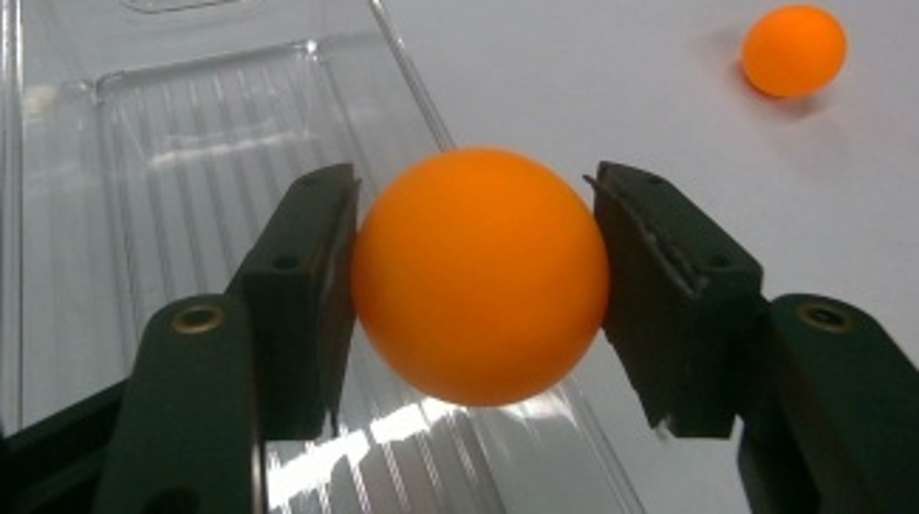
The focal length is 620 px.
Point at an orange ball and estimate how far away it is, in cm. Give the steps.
Location: (795, 40)
Edges: (794, 7), (794, 94)
Size in pixels = 94 − 7 = 87 px
True size ≈ 3.7 cm
Distance = focal length × true size ÷ size in pixels = 620 × 3.7 ÷ 87 = 26.4 cm
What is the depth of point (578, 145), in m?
0.252
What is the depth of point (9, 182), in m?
0.134
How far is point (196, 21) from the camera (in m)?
0.248
